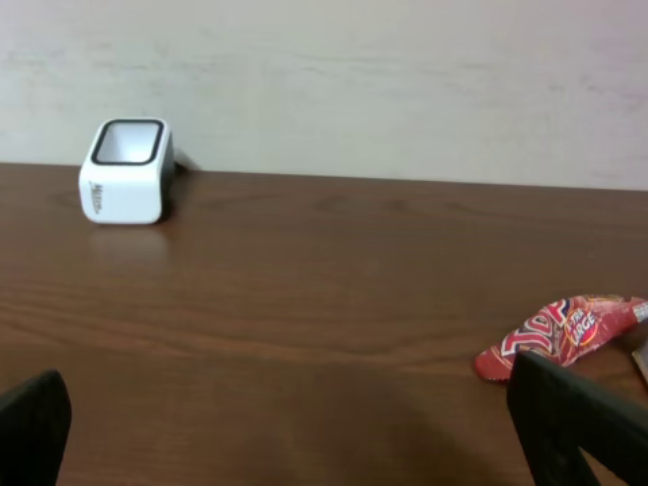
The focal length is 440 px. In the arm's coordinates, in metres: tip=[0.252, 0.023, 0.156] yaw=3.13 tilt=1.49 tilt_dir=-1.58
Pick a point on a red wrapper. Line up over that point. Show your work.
Red wrapper: at (582, 321)
Where the gripper would land: below the picture
Offset right in the picture: about 0.227 m
Offset up in the picture: about 0.189 m
Picture right, in the arm's axes = (cos(yaw), sin(yaw)) = (cos(3.13), sin(3.13)) = (-1.000, 0.012)
Picture up, in the arm's axes = (-sin(yaw), cos(yaw)) = (-0.012, -1.000)
Move = offset right * picture right + offset up * picture up = 0.227 * (-1.000, 0.012) + 0.189 * (-0.012, -1.000) = (-0.229, -0.186) m
New position = tip + move = (0.252, 0.023) + (-0.229, -0.186) = (0.023, -0.163) m
Length of the move = sqrt((-0.229)^2 + (-0.186)^2) = 0.295 m
Already lined up (within 0.02 m)? 0.295 >= 0.02, so no
